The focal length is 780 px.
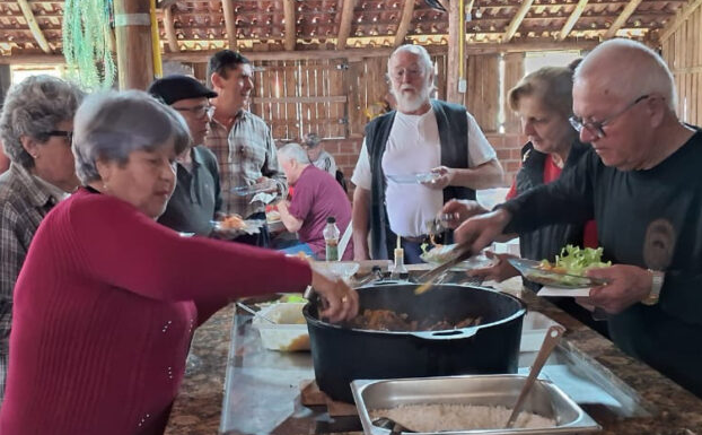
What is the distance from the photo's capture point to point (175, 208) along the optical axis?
10.8 feet

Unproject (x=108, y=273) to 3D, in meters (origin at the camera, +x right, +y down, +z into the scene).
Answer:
(-0.45, 0.11, 1.47)

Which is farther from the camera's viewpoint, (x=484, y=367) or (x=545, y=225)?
(x=545, y=225)

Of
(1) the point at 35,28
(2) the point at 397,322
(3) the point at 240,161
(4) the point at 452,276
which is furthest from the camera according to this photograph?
(1) the point at 35,28

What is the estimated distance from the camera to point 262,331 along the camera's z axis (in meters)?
2.02

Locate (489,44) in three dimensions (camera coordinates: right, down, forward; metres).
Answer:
(2.15, -2.68, 11.98)

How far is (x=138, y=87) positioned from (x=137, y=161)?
7.34ft

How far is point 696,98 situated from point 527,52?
264cm

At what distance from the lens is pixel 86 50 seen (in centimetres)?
368

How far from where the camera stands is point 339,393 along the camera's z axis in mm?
1593

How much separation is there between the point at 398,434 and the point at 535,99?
1800 mm

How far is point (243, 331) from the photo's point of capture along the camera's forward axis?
224cm

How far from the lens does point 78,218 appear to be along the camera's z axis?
1.47 metres

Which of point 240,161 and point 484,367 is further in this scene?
point 240,161

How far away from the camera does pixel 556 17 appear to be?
39.0ft

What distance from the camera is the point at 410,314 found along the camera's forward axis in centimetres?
194

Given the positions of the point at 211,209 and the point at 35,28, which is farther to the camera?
the point at 35,28

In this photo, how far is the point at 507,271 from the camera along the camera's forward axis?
2.42 meters

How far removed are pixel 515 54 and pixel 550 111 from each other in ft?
32.3

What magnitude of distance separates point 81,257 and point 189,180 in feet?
6.43

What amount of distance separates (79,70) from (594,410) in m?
3.02

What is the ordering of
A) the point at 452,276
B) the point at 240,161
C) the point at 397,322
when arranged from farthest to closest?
the point at 240,161 > the point at 452,276 > the point at 397,322

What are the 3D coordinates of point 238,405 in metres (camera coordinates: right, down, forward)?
(-0.24, 0.39, 1.65)
